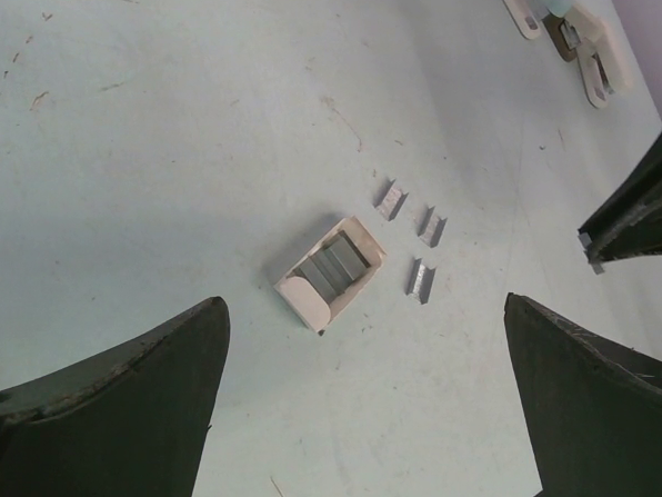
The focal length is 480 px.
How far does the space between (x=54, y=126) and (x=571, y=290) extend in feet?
1.221

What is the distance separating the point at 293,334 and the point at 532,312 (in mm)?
136

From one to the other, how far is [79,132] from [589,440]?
0.218 metres

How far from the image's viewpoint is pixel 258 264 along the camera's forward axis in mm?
237

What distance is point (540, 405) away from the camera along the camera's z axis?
11.5 centimetres

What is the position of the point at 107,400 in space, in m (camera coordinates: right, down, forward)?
(-0.038, 0.026, 0.084)

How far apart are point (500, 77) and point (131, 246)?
0.361m

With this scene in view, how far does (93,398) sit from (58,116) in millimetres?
169

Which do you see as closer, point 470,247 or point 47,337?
point 47,337

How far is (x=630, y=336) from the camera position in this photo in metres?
0.415

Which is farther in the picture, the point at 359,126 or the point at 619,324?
the point at 619,324

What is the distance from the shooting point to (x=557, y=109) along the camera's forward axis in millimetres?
471

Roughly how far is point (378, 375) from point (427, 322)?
50mm

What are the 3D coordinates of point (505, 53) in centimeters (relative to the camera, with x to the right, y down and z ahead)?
(16.9, -18.7, 44.6)

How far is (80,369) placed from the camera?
0.094 metres

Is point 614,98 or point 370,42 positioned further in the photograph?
point 614,98

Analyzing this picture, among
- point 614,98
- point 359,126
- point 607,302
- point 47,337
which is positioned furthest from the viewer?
point 614,98

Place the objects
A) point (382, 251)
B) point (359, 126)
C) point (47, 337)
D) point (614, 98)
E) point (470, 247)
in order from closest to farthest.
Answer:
point (47, 337)
point (382, 251)
point (359, 126)
point (470, 247)
point (614, 98)

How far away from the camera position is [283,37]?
0.294 meters

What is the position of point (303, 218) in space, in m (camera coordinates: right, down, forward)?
(-0.014, -0.016, 0.260)

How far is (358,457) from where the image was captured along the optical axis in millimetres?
233

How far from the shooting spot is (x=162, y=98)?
238 mm

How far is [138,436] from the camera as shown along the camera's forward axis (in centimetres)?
9.5
